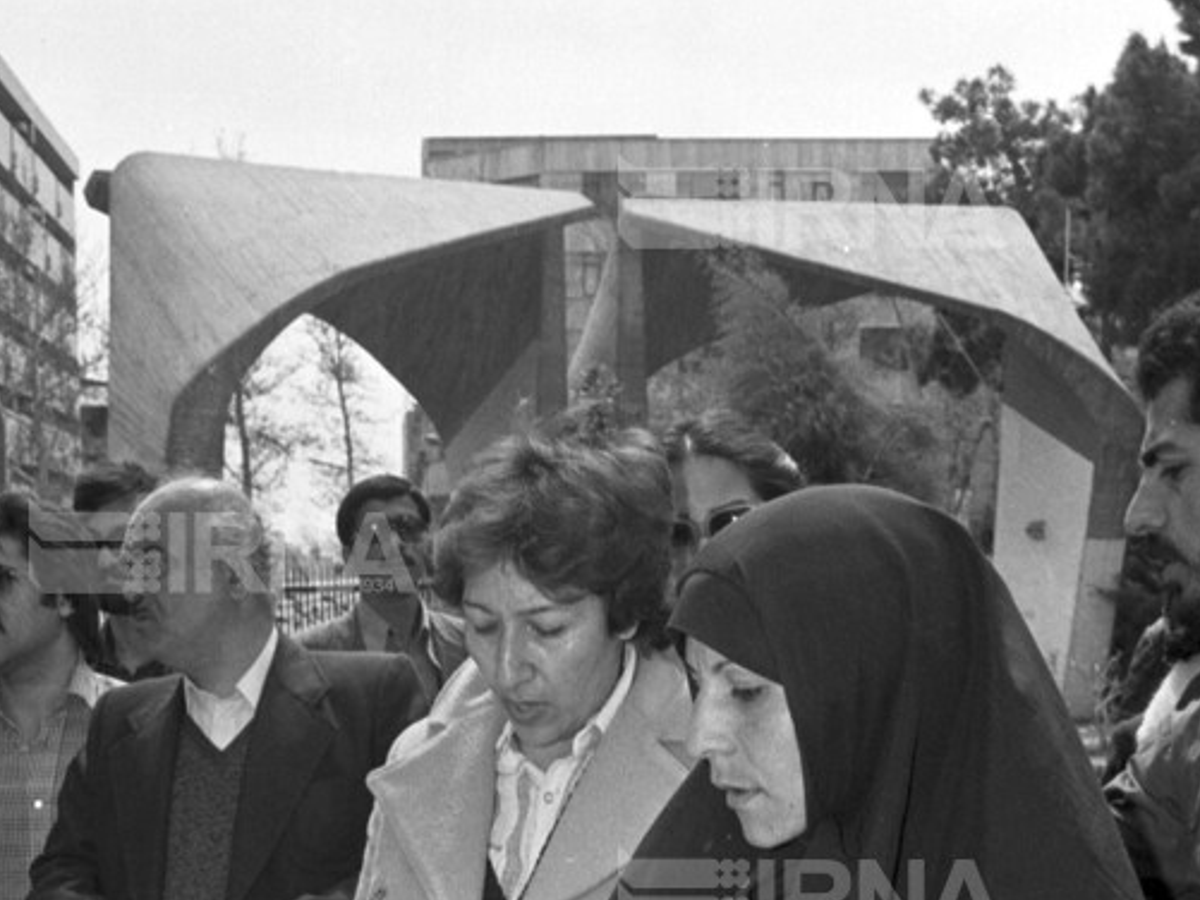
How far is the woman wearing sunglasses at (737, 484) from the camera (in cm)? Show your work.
Edges: (677, 540), (799, 464)
True size ≈ 28.8 cm
Size in pixels = sqrt((799 - 677)^2 + (540 - 464)^2) = 144 px
Focal length ≈ 2150 px
Distance from the camera = focal length * true size / size in pixels = 2150 * 28.8 / 144 = 430.0 cm
